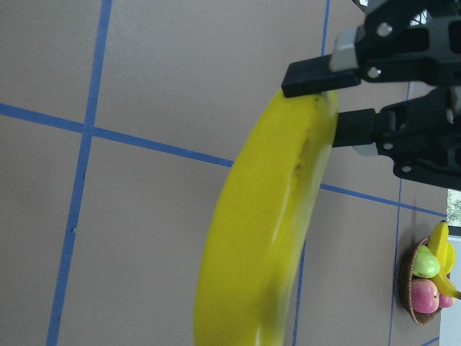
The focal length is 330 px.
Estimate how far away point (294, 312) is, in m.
0.576
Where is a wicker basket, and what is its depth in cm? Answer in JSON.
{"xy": [420, 318], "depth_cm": 87.3}
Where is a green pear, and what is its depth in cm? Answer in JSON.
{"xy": [426, 267], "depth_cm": 83.9}
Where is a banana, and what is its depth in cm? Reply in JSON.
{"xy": [437, 244], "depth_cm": 87.4}
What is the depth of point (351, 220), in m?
0.704
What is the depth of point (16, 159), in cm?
30.4
